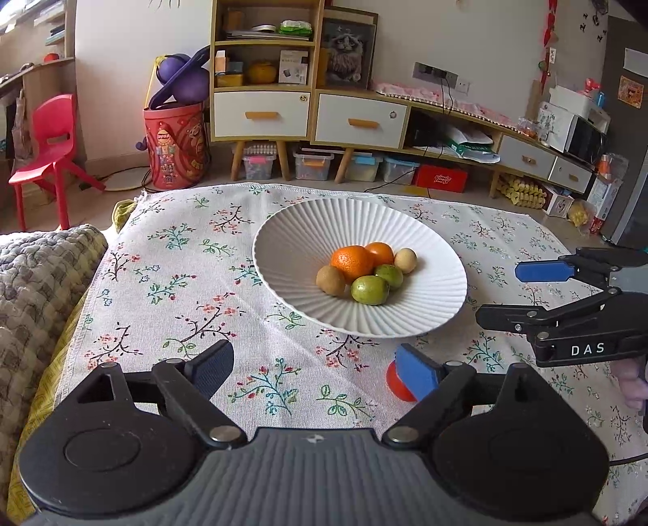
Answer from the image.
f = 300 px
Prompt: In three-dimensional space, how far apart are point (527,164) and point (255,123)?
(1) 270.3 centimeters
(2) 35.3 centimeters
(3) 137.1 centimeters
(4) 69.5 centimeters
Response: (3)

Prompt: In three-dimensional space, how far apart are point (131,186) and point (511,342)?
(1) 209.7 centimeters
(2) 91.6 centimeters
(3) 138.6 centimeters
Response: (3)

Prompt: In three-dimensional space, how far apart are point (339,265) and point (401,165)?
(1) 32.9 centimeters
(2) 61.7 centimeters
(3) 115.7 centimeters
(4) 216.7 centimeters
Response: (3)

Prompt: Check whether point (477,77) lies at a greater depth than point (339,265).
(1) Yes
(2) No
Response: (1)

